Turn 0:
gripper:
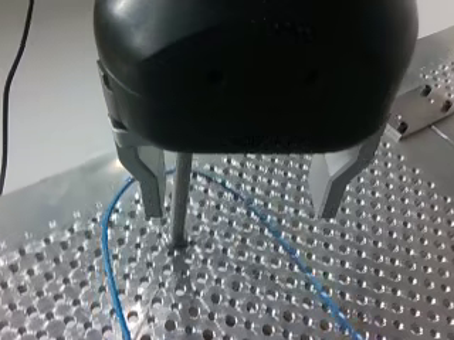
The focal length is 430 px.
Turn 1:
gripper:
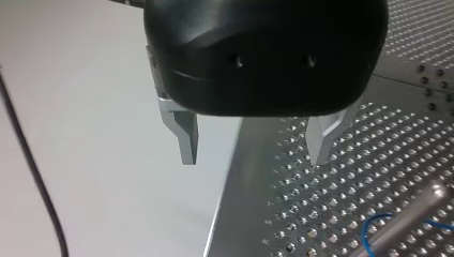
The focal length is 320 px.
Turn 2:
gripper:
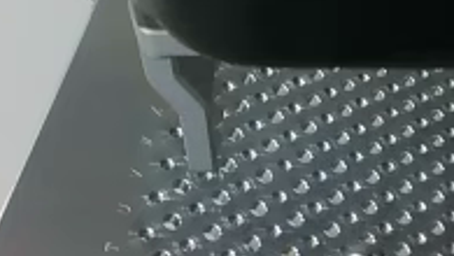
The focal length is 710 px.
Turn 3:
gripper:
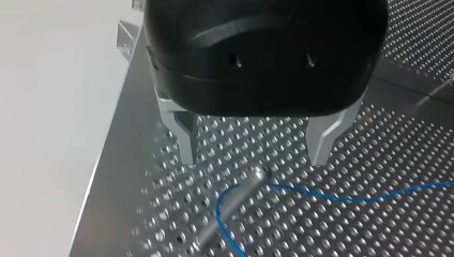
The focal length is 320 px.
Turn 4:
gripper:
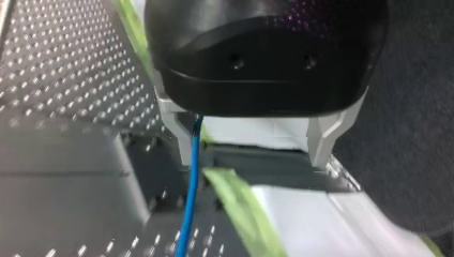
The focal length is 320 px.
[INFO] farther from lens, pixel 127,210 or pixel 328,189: pixel 328,189
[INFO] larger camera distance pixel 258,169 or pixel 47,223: pixel 258,169
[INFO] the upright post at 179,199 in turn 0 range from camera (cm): 30.8
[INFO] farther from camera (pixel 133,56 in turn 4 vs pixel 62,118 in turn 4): pixel 133,56 in turn 4
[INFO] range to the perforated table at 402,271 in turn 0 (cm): 36.8
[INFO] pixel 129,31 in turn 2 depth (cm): 40.0
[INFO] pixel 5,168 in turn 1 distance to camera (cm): 34.2
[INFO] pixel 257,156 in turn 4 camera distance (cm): 47.9
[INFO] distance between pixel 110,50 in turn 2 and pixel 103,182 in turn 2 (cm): 8.2
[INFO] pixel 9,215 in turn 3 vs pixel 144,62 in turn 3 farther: pixel 144,62 in turn 3
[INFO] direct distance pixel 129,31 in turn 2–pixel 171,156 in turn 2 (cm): 8.3
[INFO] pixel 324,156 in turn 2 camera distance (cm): 38.6
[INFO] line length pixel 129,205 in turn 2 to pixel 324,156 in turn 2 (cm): 11.1
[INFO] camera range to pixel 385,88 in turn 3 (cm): 55.3
